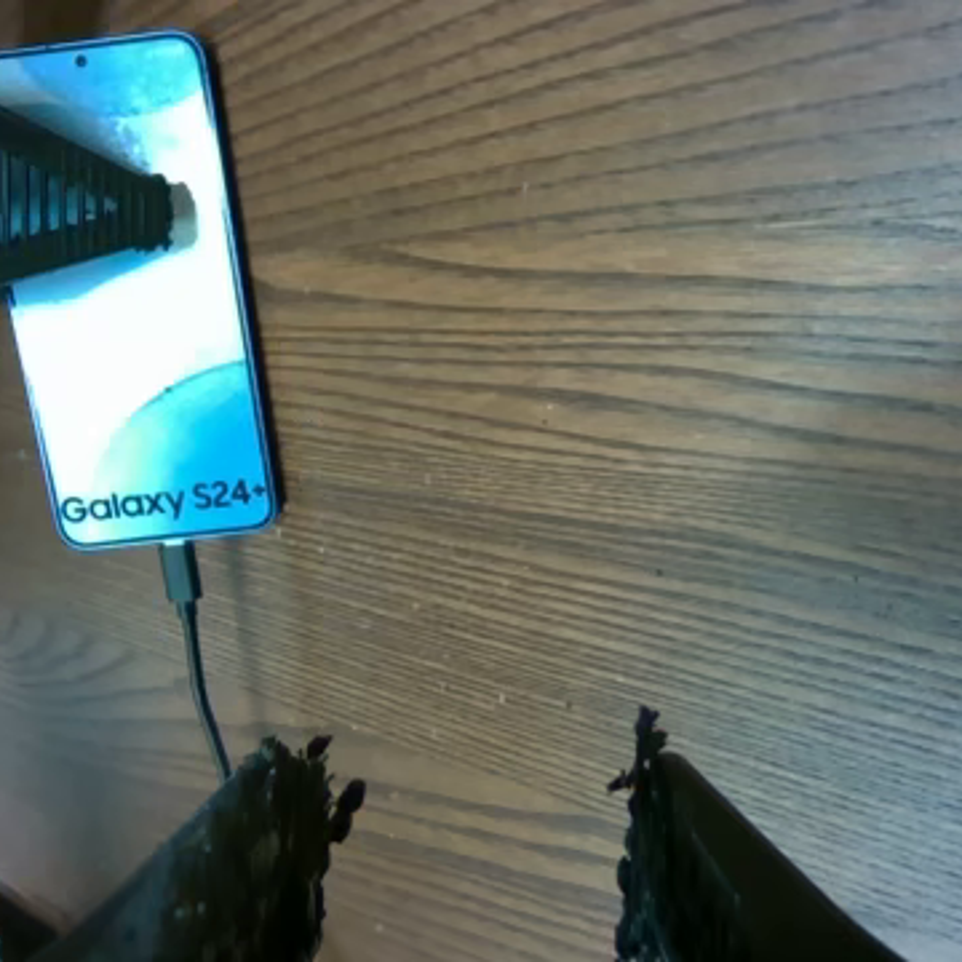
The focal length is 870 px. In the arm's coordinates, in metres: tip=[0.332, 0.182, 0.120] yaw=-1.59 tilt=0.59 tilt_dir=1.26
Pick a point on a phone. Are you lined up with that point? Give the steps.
Phone: pixel (134, 319)
Where the gripper would land: (791, 504)
Gap right in the picture ~ -0.209 m
Gap up in the picture ~ 0.032 m
Picture right, in the arm's axes = (cos(yaw), sin(yaw)) = (cos(-1.59), sin(-1.59)) = (-0.019, -1.000)
Picture up, in the arm's axes = (-sin(yaw), cos(yaw)) = (1.000, -0.019)
Move = gap right * picture right + gap up * picture up = -0.209 * (-0.019, -1.000) + 0.032 * (1.000, -0.019) = (0.036, 0.208) m
Target = tip + move = (0.332, 0.182) + (0.036, 0.208) = (0.368, 0.390) m
Distance to move = sqrt(0.036**2 + 0.208**2) = 0.211 m
Lined up (within 0.02 m)? 0.211 >= 0.02, so no
